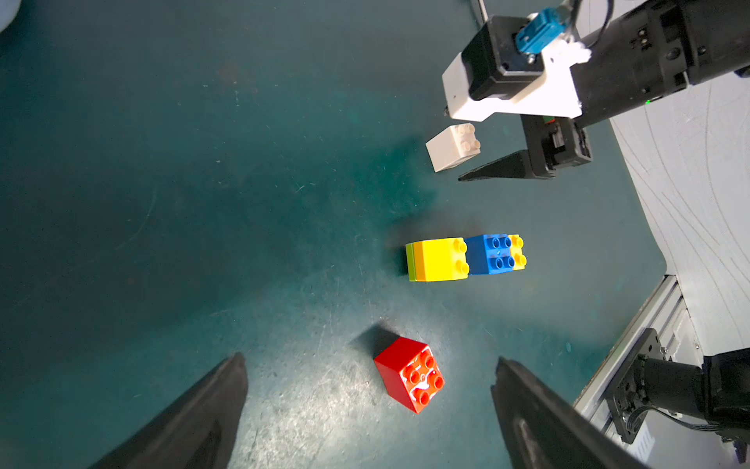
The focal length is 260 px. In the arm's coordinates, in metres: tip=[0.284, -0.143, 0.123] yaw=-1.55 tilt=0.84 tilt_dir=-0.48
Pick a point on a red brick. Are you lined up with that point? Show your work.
Red brick: at (410, 374)
Spot straight below the gripper: (299, 337)
Offset right in the image ≈ 0.069 m
Offset up in the image ≈ -0.022 m
Image right, in the arm's axes = (cos(yaw), sin(yaw)) = (cos(-1.55), sin(-1.55)) = (0.021, -1.000)
Image up, in the arm's axes = (-sin(yaw), cos(yaw)) = (1.000, 0.021)
Move = offset right × image right + offset up × image up = 0.069 × (0.021, -1.000) + (-0.022) × (1.000, 0.021) = (-0.021, -0.069) m
Goal = tip + move = (0.284, -0.143) + (-0.021, -0.069) = (0.263, -0.212) m
Length of the move = √((-0.021)² + (-0.069)²) = 0.072 m
Lined up (within 0.02 m)? 0.072 ≥ 0.02, so no
